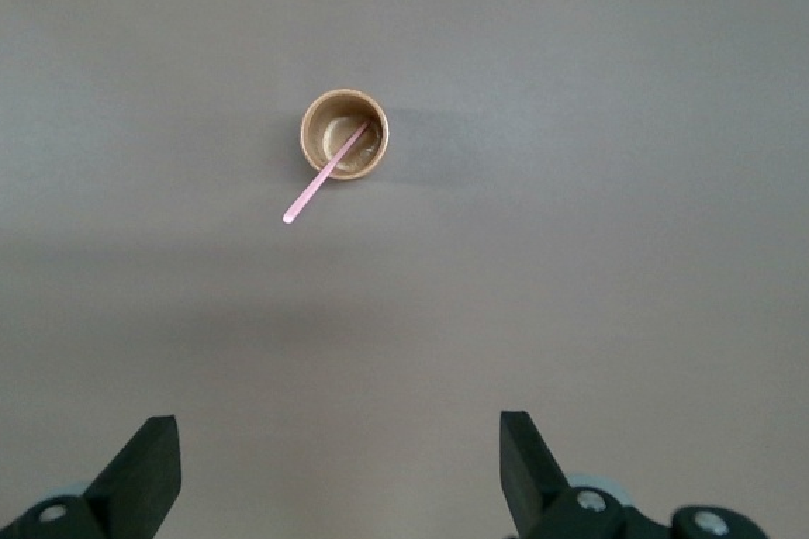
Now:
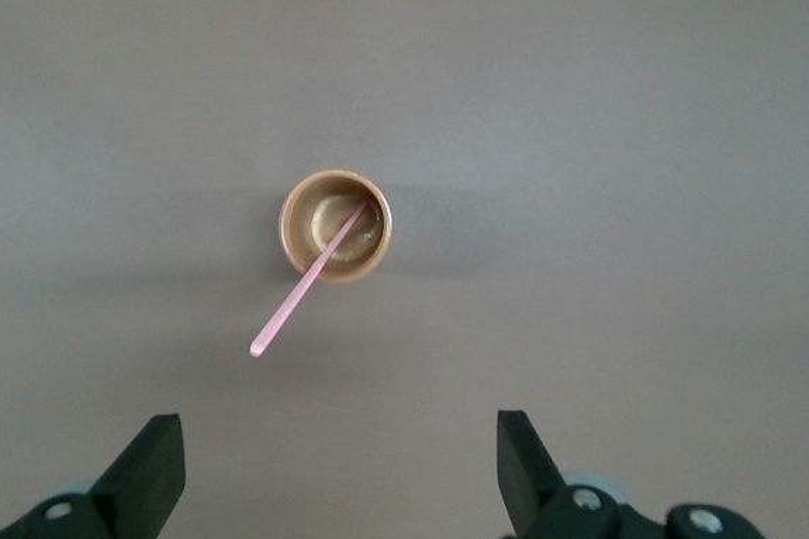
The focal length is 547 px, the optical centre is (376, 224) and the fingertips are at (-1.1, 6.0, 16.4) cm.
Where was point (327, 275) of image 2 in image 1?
[332, 182]
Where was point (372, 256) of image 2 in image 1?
[372, 164]
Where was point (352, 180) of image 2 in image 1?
[358, 98]
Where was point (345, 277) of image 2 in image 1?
[351, 177]
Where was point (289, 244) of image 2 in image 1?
[307, 148]
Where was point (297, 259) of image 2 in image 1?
[314, 160]
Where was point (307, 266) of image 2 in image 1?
[320, 170]
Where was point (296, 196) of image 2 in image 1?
[312, 110]
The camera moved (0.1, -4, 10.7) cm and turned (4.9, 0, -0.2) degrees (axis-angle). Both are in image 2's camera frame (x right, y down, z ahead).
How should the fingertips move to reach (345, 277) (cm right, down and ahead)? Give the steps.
Match in image 1: (351, 177)
Lens distortion: small
Corrected for the turn = (351, 177) rotated by (-4.9, 0, 0.2) degrees = (351, 224)
Shift in y = 224 - 277 = -53 px
Pixels from centre = 224 - 224 = 0 px
Depth = (focal length * move down - pixels from centre * move ahead) / shift = (547 * (-4) - 0 * 10.7) / (-53) = (-2188 - 0) / (-53) = -2188 / (-53) = 41.3 cm
Right of the camera = (x - centre x) * depth / focal length = (345 - 376) * 41.3 / 547 = -2.3 cm
Down from the camera = (y - centre y) * depth / focal length = (277 - 224) * 41.3 / 547 = 4.0 cm
From the fingertips = (right, down, depth) - fingertips = (-2.3, 4.0, 41.3) - (-1.1, 6.0, 16.4) = (-1.2, -2.0, 24.9) cm
If I closed now, would that point be between the fingertips? no
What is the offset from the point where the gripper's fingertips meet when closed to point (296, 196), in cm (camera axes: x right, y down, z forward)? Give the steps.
Match in image 1: (312, 110)
Lens distortion: small
Corrected for the turn = (312, 110) rotated by (-4.9, 0, 0.2) degrees = (313, 158)
Shift in y = 158 - 196 = -38 px
Pixels from centre = 158 - 224 = -66 px
Depth = (focal length * move down - pixels from centre * move ahead) / shift = (547 * (-4) - (-66) * 10.7) / (-38) = (-2188 - (-706.2)) / (-38) = -1481.8 / (-38) = 39.0 cm
Right of the camera = (x - centre x) * depth / focal length = (296 - 376) * 39.0 / 547 = -5.7 cm
Down from the camera = (y - centre y) * depth / focal length = (196 - 224) * 39.0 / 547 = -2.0 cm
From the fingertips = (right, down, depth) - fingertips = (-5.7, -2.0, 39.0) - (-1.1, 6.0, 16.4) = (-4.6, -8.0, 22.6) cm
If I closed now, would that point be between the fingertips? no
